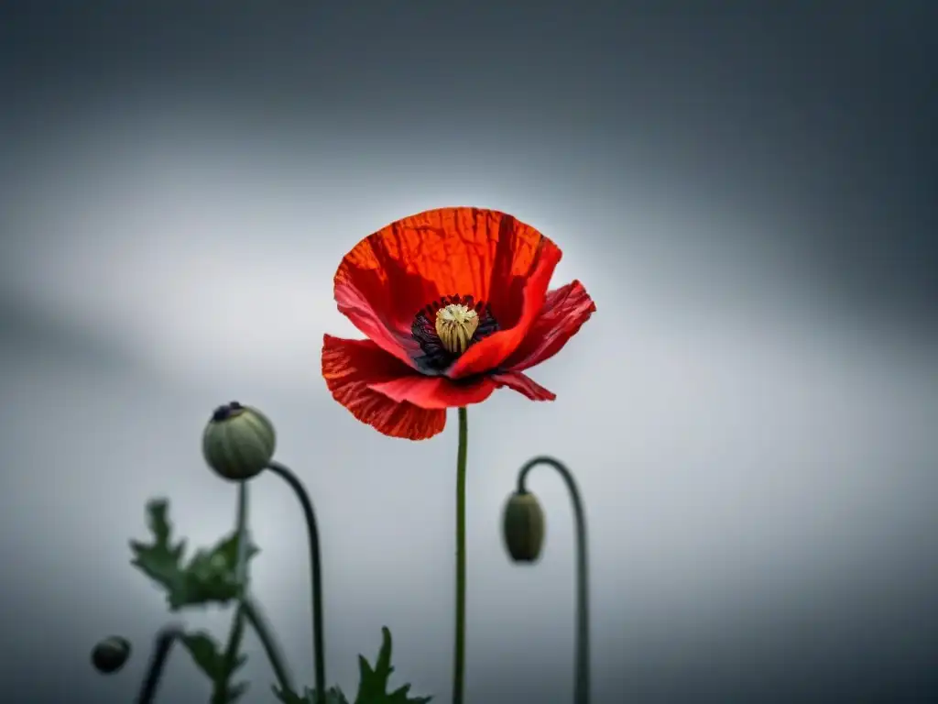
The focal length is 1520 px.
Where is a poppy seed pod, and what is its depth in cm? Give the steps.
Location: (238, 441)
Edge pixels: (237, 480), (238, 402)
Apparent size = √((238 - 237)² + (480 - 402)²) = 78 px
Real size ≈ 2.1 cm
Distance = focal length × real size / apparent size = 1520 × 2.1 / 78 = 40.9 cm
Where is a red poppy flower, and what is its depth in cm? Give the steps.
Location: (446, 318)
Edge pixels: (326, 382), (559, 257)
Apparent size = √((559 - 326)² + (382 - 257)²) = 264 px
Real size ≈ 7.3 cm
Distance = focal length × real size / apparent size = 1520 × 7.3 / 264 = 42.0 cm
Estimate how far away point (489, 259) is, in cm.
43.0
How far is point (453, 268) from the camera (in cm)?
43.3
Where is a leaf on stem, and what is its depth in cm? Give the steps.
Location: (192, 575)
Edge pixels: (130, 541), (236, 590)
Apparent size = √((236 - 130)² + (590 - 541)²) = 117 px
Real size ≈ 3.4 cm
Distance = focal length × real size / apparent size = 1520 × 3.4 / 117 = 44.2 cm
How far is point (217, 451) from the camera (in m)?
0.41
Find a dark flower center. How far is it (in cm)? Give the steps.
Location: (451, 329)
Edge pixels: (416, 359), (486, 304)
Apparent size = √((486 - 416)² + (359 - 304)²) = 89 px
Real size ≈ 2.5 cm
Distance = focal length × real size / apparent size = 1520 × 2.5 / 89 = 42.7 cm
